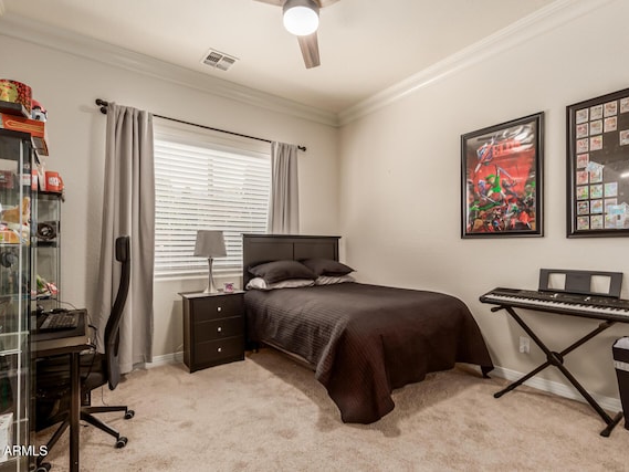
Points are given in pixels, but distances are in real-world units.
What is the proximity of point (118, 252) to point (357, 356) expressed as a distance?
5.22ft

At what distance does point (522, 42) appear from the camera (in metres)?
2.79

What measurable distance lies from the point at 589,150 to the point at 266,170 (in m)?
3.17

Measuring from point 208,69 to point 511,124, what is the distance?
2987 millimetres

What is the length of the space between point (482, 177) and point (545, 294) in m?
1.17

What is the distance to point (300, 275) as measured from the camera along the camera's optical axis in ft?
12.0

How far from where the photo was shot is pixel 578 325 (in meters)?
2.46

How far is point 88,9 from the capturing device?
267 cm

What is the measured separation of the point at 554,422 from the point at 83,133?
4.28 m

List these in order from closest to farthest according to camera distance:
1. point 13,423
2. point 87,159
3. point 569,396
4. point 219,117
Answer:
point 13,423, point 569,396, point 87,159, point 219,117

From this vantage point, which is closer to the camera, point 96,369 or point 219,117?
point 96,369

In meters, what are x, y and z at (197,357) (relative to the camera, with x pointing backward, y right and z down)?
(-3.17, -1.08, 1.13)

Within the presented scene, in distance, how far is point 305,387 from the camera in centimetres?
275

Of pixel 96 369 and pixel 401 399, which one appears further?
pixel 401 399

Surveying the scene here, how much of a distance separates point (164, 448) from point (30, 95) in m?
2.04

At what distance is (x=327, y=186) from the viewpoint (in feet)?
15.6

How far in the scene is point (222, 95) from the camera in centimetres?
386

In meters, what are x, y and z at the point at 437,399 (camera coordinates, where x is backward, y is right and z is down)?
(-2.48, 0.91, 1.21)

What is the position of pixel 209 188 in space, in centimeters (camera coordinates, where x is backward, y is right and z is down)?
(-380, -117, -53)

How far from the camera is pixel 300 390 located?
106 inches

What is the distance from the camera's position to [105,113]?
3.14 metres

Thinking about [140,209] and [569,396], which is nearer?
[569,396]

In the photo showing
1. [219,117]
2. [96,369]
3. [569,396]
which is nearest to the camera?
[96,369]
